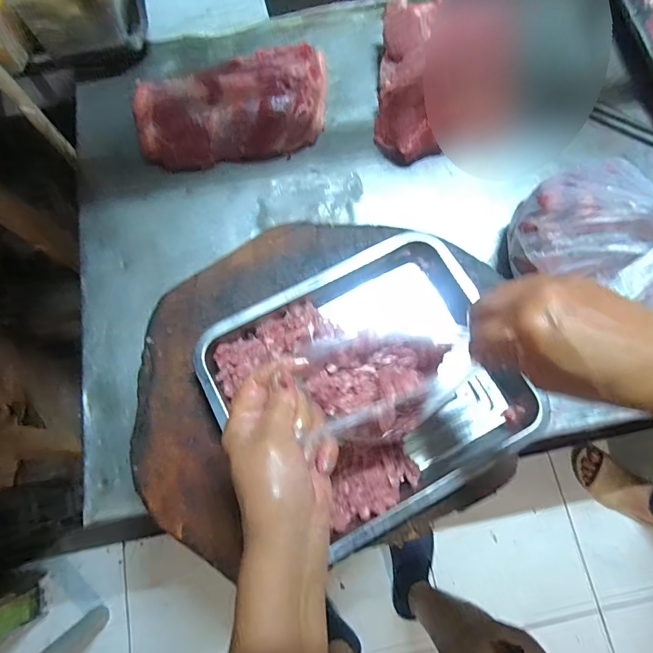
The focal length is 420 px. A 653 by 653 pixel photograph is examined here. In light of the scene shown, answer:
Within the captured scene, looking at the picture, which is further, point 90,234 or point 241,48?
point 241,48

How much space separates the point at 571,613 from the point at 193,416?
1185mm

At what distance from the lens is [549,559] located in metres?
1.110

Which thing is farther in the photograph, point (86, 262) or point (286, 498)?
point (86, 262)

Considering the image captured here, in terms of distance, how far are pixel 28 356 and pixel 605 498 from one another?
5.341 feet

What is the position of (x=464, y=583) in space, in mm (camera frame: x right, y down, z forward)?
(356, 665, 1078)

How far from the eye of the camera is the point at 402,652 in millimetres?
1009

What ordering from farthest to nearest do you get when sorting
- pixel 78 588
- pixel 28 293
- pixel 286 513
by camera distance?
pixel 28 293, pixel 78 588, pixel 286 513

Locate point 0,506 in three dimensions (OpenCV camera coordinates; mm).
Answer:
(-787, 435, 1009)

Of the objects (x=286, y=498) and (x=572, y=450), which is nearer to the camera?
(x=286, y=498)

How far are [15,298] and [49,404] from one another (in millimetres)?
317

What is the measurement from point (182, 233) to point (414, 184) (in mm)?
366

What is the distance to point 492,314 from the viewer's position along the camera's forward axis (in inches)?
11.07

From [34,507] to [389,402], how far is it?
1169mm

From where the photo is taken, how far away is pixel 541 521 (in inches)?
44.42

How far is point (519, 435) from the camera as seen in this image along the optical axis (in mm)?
422

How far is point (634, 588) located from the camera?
107.2 centimetres

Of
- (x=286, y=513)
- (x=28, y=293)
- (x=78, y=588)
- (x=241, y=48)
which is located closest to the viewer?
(x=286, y=513)

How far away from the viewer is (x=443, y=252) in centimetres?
47.6

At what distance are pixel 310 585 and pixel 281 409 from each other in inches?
4.36

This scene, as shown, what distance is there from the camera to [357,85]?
0.690 meters

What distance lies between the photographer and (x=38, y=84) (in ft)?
2.571

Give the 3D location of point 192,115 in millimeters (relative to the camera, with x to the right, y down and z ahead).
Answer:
(-207, -324, 641)
